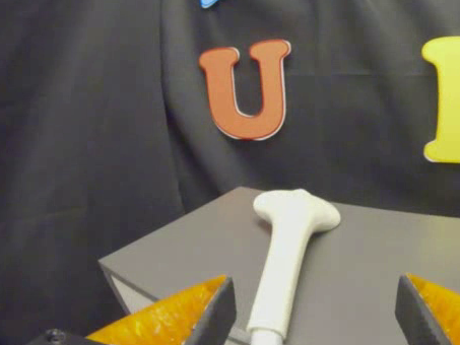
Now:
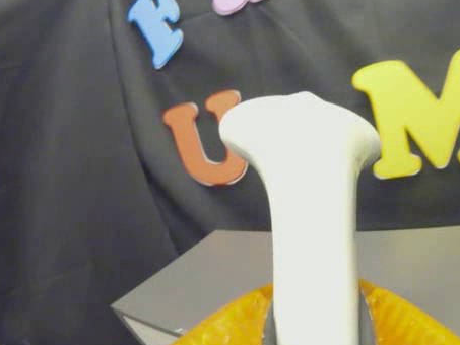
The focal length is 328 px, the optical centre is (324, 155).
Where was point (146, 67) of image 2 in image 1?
[192, 5]
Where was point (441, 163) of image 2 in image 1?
out of view
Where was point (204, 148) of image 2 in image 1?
[237, 98]
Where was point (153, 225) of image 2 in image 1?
[164, 174]
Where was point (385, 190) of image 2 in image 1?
[430, 174]
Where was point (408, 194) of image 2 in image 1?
[454, 183]
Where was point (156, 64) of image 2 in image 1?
[204, 3]
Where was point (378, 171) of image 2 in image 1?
[428, 153]
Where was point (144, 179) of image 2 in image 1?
[163, 124]
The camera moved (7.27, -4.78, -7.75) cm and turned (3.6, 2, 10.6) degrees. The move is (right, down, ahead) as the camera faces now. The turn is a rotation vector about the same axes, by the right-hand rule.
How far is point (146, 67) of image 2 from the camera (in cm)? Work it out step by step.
Same point in image 1: (192, 5)
Lens distortion: too large to triangulate
Estimated depth ~ 90.8 cm
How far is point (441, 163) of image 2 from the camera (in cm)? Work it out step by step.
Same point in image 1: out of view, so can't triangulate
Estimated depth ~ 71.4 cm
